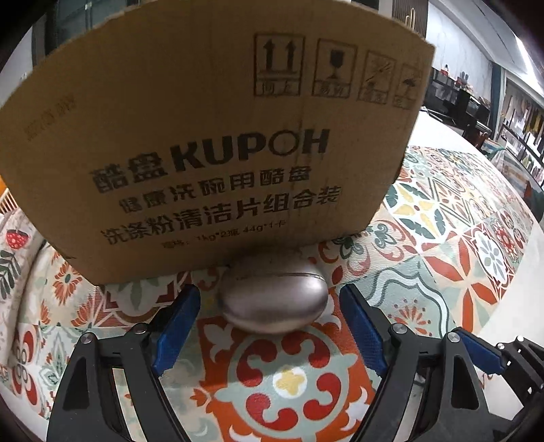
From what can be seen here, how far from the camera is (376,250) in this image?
0.152 metres

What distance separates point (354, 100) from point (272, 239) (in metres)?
0.091

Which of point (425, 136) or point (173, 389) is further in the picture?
point (425, 136)

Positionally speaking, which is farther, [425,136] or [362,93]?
[425,136]

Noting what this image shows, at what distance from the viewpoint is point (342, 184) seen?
0.346 feet

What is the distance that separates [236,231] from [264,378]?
8.6 cm

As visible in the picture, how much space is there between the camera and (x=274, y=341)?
11.0 centimetres

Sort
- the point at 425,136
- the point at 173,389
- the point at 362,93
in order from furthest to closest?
the point at 425,136 → the point at 173,389 → the point at 362,93

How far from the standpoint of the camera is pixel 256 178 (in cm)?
8.9

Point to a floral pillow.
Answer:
(13, 258)

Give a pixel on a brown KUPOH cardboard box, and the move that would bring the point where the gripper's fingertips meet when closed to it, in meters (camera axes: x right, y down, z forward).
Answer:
(210, 142), offset (-0.021, -0.067, -0.061)

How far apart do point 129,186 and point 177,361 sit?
0.328 ft

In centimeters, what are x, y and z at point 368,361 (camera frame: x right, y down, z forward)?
(4.2, 5.6, 6.9)

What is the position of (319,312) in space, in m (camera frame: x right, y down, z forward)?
(0.027, 0.044, 0.106)

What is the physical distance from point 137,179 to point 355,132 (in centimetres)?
9.4

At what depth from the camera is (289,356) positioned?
105 mm

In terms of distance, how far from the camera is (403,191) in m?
0.204

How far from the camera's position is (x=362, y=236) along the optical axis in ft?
0.527

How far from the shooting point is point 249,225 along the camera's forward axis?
113mm
